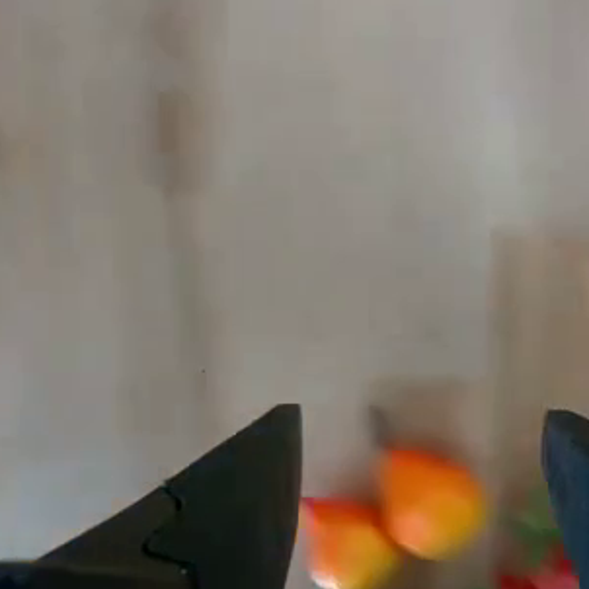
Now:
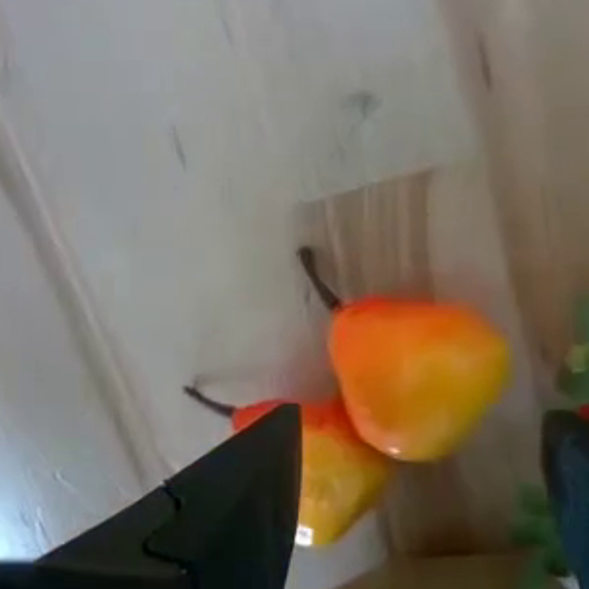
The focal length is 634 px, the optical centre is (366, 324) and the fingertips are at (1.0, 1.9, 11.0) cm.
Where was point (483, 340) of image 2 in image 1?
[472, 493]
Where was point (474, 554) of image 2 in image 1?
out of view
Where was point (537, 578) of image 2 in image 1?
out of view
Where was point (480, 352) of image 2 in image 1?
[470, 500]
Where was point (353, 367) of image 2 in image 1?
[392, 489]
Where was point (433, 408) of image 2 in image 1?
[438, 527]
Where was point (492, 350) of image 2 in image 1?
[477, 501]
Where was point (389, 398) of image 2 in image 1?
[411, 514]
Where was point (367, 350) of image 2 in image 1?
[402, 481]
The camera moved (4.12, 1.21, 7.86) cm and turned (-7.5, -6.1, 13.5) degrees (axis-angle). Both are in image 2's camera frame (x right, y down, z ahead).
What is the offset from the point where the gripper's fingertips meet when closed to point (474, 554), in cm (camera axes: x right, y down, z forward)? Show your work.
Match in image 1: out of view, so can't triangulate
Depth: about 14.2 cm
Right of the camera = (x - centre x) * depth / focal length = (474 - 366) * 14.2 / 634 = 2.4 cm
Down from the camera = (y - centre y) * depth / focal length = (554 - 324) * 14.2 / 634 = 5.2 cm
Offset = (right, down, depth) - fingertips = (2.4, 5.2, 14.2) - (1.0, 1.9, 11.0) = (1.4, 3.3, 3.2) cm
Between the fingers? no
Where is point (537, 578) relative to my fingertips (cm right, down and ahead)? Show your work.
Match in image 1: out of view, so can't triangulate
Depth: about 13.0 cm
Right of the camera = (x - centre x) * depth / focal length = (537 - 366) * 13.0 / 634 = 3.5 cm
Down from the camera = (y - centre y) * depth / focal length = (578 - 324) * 13.0 / 634 = 5.2 cm
Offset = (right, down, depth) - fingertips = (3.5, 5.2, 13.0) - (1.0, 1.9, 11.0) = (2.5, 3.3, 2.0) cm
Between the fingers? no
